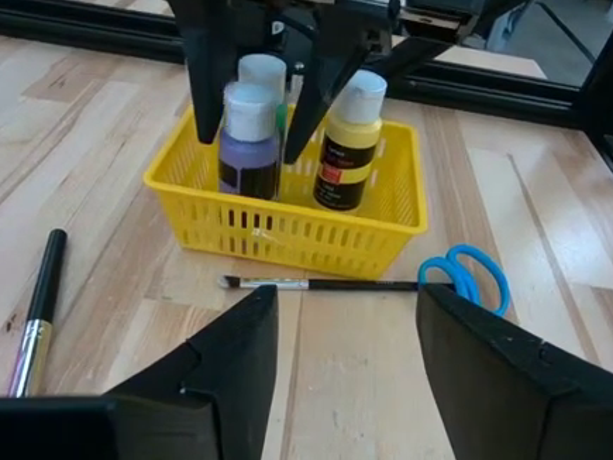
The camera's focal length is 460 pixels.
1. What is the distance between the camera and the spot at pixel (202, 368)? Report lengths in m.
0.065m
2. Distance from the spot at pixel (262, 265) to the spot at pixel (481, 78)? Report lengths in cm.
36.4cm
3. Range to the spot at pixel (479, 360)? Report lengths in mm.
75mm
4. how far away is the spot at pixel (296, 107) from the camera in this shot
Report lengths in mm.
216mm
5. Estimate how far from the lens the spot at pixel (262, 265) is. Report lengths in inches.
11.2in
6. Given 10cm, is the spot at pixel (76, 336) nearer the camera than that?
nope
